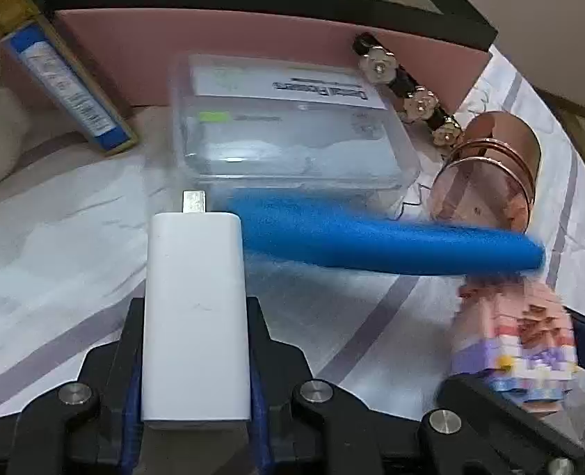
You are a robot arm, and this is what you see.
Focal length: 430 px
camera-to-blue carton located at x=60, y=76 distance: 11cm.
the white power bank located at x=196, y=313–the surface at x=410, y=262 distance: 6cm.
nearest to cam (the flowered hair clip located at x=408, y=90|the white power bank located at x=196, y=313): The white power bank.
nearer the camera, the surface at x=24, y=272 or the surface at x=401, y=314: The surface at x=24, y=272.
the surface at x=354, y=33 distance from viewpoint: 16cm.
